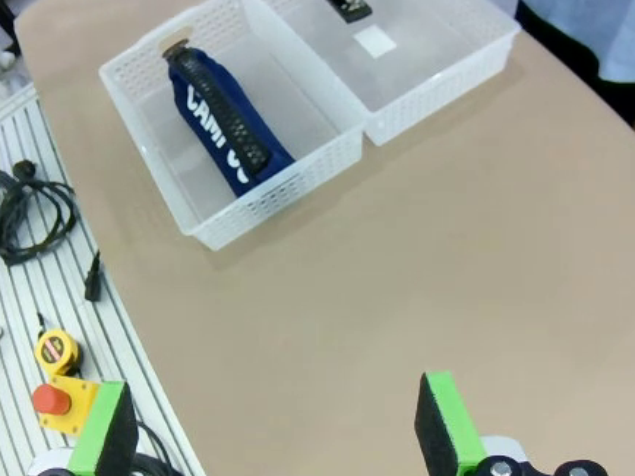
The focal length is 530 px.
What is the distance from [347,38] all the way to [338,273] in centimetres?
31.8

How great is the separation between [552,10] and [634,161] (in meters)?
0.259

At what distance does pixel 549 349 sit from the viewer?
46.7cm

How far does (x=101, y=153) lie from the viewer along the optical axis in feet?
2.141

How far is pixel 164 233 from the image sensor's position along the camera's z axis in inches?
23.09

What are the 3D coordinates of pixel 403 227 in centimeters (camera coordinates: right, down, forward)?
(8.8, -1.0, 54.1)

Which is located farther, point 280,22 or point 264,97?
point 264,97

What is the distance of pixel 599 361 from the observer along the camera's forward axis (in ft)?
1.491

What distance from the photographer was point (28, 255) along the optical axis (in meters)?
0.762

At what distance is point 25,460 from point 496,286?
2.164ft

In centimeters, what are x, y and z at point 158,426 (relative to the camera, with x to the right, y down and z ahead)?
(-20.3, 24.6, 64.0)

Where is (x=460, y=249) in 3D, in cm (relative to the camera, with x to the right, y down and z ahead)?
(14.3, 1.2, 52.2)

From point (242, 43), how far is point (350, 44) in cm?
14.9

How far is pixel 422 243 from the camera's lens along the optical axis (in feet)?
1.743

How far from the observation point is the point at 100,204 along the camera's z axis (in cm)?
62.0

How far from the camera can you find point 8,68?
2.158 meters

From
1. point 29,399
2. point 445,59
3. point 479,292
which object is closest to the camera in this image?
point 479,292

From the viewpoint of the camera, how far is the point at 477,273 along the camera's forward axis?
1.671 feet

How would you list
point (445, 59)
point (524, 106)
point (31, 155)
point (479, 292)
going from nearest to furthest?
1. point (479, 292)
2. point (524, 106)
3. point (445, 59)
4. point (31, 155)

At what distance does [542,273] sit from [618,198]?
0.129 m

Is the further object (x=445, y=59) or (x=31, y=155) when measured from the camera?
(x=31, y=155)

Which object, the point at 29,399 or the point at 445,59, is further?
the point at 29,399

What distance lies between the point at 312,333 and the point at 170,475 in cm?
27.3
